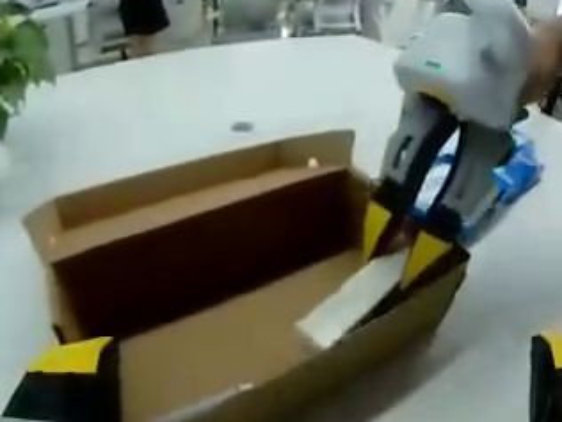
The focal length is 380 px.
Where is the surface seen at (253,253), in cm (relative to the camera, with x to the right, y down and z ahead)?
(-2.6, 4.0, 34.7)

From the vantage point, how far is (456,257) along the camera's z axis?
26.6cm

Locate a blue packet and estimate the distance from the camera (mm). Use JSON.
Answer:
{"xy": [518, 171], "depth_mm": 453}

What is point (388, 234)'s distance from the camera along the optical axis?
273 mm

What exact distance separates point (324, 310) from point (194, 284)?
5.22 inches

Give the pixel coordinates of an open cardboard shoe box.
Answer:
(260, 376)

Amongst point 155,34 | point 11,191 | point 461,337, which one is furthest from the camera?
point 155,34

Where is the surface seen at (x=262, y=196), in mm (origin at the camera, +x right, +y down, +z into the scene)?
(-16, -12, 326)

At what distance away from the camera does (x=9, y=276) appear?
1.125 feet

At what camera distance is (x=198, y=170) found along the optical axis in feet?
1.474

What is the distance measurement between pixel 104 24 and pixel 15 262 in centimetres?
282.9

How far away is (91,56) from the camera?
2761 millimetres

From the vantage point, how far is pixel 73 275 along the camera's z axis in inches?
10.33

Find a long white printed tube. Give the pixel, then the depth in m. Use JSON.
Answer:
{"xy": [340, 308], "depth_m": 0.248}

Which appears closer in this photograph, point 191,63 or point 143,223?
point 143,223

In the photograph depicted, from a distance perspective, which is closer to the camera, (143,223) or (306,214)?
(143,223)

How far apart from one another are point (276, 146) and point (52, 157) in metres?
0.386

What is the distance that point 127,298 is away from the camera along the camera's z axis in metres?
0.296

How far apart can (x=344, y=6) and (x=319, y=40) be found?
2252 millimetres

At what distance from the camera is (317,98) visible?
732 millimetres
